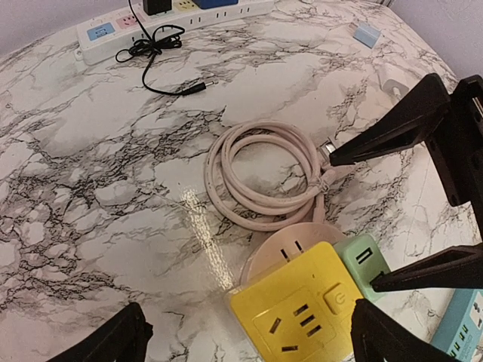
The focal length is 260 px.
Of the two objects the green adapter located at (359, 253) and the yellow cube socket, which is at the greater distance from the gripper's fingertips?
The green adapter.

Looking through the camera, how would the black adapter located at (155, 9) have to move, left/right, up/down and forward/back, to end up at the green adapter located at (359, 253)? Answer in centimetres. Roughly is fine.
19 cm to the right, then 28 cm down, then 13 cm back.

Reply with right or left: which side of the yellow cube socket is the white power strip on in the image?
Left.

Suppose the white power strip doesn't move. Would the yellow cube socket have to travel farther from the camera or closer to the camera to reach it?
Farther.

The white power strip doesn't move. Which direction in the frame, up or down, does the yellow cube socket have to travel to reach it?
Up.

